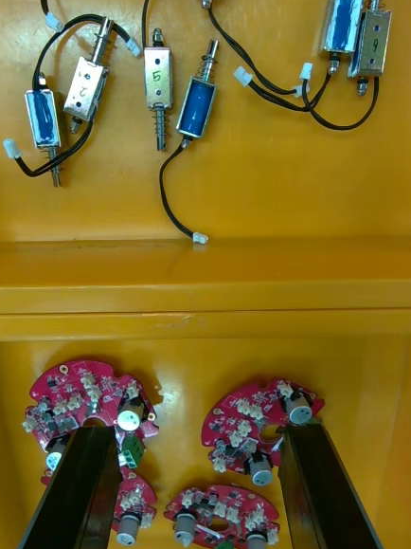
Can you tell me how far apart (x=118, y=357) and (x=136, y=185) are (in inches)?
4.79

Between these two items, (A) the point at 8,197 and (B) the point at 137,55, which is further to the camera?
(A) the point at 8,197

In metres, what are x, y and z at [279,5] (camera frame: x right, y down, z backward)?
(0.040, -0.144, -0.193)

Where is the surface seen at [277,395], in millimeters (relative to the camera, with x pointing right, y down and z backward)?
(51, 85, -264)

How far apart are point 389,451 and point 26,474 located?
0.292 metres

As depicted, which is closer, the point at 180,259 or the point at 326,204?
the point at 180,259

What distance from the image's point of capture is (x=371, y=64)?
7.41 inches

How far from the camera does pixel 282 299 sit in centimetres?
18.2

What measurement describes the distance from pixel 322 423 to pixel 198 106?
0.787 feet

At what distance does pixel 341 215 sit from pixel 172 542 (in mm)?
313

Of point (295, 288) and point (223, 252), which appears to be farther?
point (223, 252)

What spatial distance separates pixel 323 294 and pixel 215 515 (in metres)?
0.229

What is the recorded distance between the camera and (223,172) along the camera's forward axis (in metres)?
0.224

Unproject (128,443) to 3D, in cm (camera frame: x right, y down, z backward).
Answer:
(-5.4, 11.7, -26.1)

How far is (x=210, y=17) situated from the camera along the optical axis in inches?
7.64

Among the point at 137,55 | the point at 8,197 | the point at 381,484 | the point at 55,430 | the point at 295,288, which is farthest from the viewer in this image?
the point at 381,484

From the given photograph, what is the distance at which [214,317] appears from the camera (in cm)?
18.5

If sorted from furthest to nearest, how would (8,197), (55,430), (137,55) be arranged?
(55,430), (8,197), (137,55)

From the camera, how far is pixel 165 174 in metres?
0.224

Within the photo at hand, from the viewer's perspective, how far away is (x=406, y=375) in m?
0.269

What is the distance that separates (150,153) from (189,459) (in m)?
0.233

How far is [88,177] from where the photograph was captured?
0.735ft

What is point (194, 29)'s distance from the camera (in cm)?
19.7
